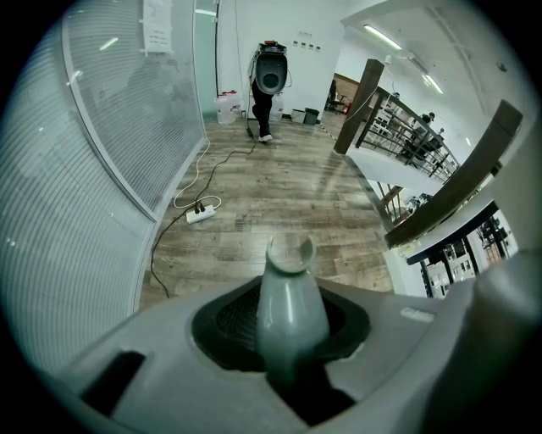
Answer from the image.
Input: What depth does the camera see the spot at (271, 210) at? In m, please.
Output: 0.999 meters
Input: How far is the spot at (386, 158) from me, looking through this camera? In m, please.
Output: 1.883 meters
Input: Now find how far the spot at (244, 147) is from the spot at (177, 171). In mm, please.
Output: 847 millimeters
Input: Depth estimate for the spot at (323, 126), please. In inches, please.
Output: 98.9 inches
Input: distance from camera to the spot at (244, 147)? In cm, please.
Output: 151.3 centimeters
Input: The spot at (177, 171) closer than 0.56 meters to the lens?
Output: no
